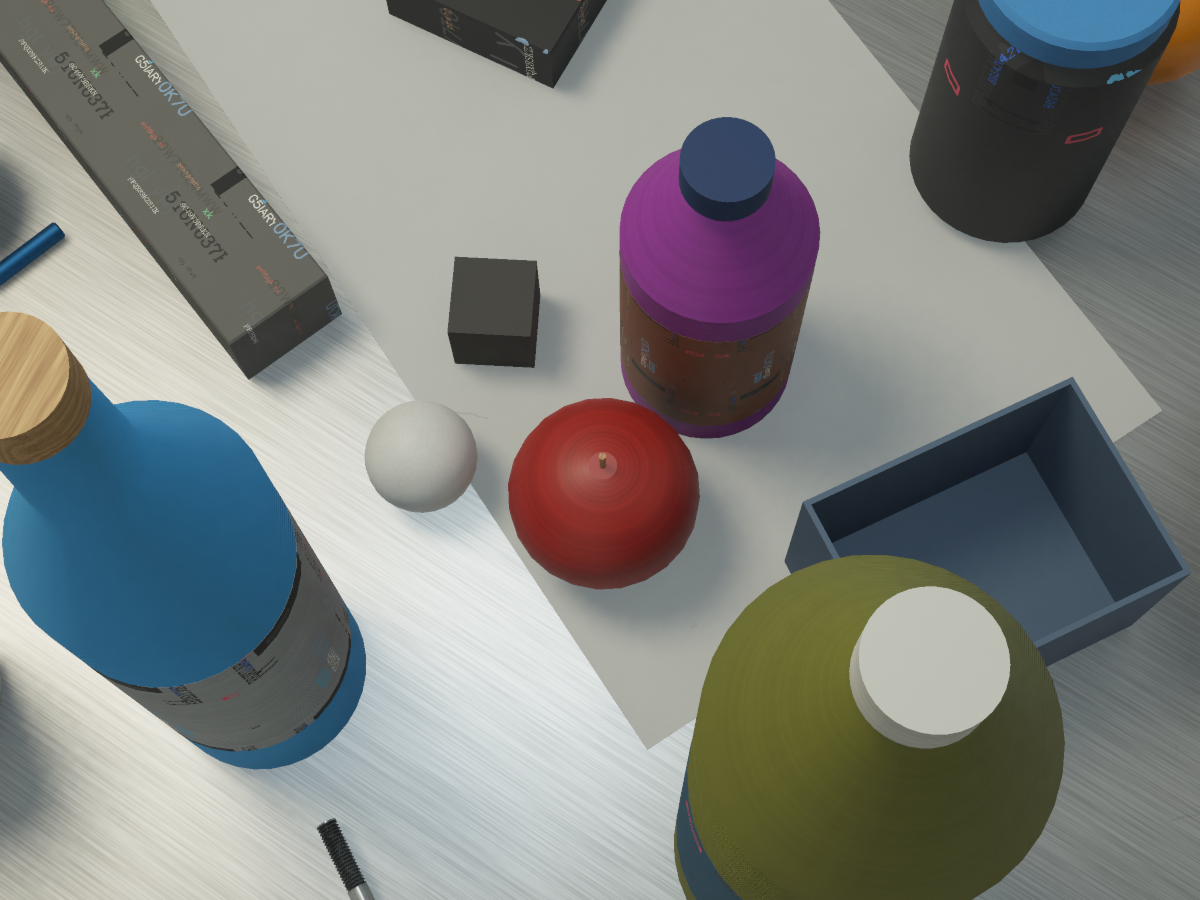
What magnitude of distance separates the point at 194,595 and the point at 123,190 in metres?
0.275

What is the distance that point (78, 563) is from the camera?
1.479 feet

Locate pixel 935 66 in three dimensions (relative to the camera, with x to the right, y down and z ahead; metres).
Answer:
(0.127, -0.145, 0.670)

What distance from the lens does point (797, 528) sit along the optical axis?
634 millimetres

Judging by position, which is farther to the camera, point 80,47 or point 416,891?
point 80,47

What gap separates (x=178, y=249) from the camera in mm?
686

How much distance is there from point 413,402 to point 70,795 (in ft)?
0.633

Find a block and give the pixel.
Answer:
(494, 312)

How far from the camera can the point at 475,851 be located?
0.646 m

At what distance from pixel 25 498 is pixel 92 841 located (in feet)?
0.854

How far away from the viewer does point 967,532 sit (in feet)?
2.229

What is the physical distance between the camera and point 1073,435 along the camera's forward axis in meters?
0.639

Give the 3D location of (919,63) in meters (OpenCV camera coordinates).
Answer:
(0.136, -0.164, 0.752)

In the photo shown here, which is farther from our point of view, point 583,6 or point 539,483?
point 583,6

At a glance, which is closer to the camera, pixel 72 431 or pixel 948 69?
pixel 72 431

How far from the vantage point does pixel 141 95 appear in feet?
2.325

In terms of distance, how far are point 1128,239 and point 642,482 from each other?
244mm

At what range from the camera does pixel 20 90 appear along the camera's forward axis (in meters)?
0.754
